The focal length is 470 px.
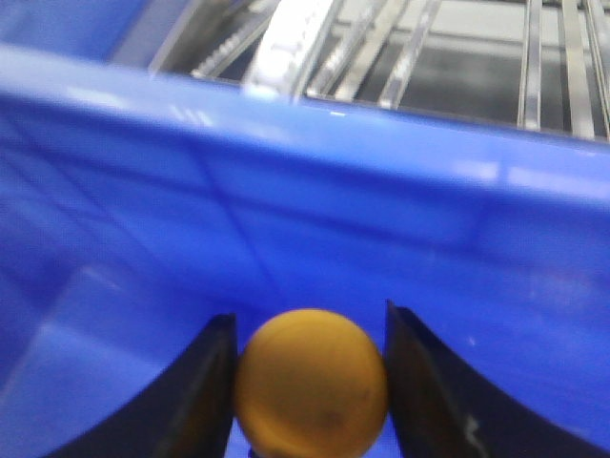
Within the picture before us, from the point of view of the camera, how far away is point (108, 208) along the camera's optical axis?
17.2cm

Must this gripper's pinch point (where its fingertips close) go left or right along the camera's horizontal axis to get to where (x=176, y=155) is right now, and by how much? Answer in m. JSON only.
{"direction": "left", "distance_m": 0.034}

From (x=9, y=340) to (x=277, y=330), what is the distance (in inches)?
7.93

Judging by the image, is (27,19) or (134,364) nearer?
(134,364)

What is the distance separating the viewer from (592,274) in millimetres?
101

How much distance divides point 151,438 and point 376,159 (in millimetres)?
61

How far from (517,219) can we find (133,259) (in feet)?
0.640

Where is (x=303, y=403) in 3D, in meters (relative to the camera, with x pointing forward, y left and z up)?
(0.100, 0.001, -0.039)

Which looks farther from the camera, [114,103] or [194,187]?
[194,187]

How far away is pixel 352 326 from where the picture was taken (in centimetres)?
11.2

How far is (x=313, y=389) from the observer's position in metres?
0.101

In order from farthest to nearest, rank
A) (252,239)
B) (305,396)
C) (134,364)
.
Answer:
(134,364)
(252,239)
(305,396)

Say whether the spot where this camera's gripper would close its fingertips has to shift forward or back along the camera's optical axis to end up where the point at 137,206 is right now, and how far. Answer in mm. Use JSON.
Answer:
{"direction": "forward", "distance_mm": 42}

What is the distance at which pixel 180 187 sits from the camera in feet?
0.440

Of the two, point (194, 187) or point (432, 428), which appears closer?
point (432, 428)

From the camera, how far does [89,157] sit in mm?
137

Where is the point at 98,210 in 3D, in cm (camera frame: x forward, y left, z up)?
(17.8, 7.9, 0.3)

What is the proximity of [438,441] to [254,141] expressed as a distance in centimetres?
6.7

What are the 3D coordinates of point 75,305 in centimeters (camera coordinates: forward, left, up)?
(26.0, 12.9, -4.8)

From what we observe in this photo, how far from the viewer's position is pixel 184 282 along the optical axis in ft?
0.819

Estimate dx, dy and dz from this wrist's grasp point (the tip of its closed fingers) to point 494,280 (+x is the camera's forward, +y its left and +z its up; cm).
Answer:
(0.2, -4.7, 1.6)

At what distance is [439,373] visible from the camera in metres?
0.083

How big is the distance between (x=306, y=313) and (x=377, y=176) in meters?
0.038

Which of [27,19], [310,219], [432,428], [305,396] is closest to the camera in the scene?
[432,428]

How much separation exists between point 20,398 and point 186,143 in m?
0.204

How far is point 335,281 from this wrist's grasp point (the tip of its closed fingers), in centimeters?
4.5

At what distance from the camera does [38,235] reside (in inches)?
8.89
